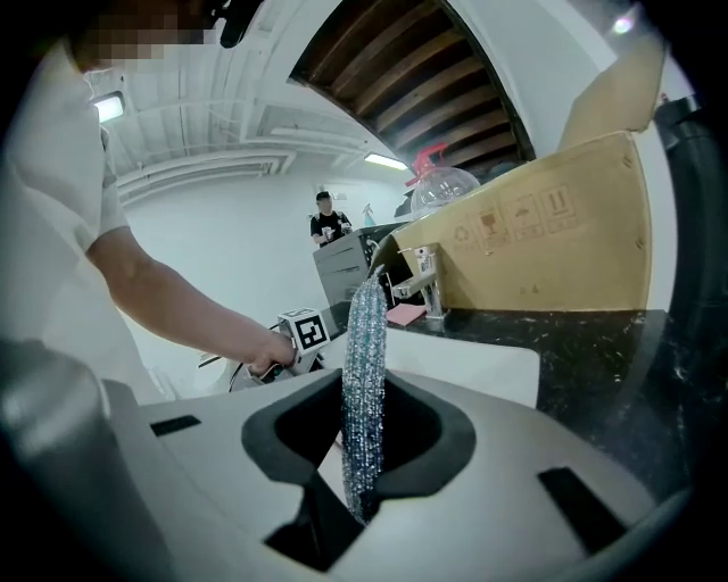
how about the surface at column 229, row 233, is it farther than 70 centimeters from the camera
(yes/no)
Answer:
yes
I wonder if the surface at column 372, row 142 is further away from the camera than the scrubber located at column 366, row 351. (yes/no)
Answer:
yes
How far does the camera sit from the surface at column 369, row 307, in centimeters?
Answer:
10.3
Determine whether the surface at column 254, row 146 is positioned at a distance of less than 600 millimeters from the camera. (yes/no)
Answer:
no
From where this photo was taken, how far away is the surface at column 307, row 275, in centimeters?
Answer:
234.4
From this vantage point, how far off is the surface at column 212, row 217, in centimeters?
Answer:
162.4
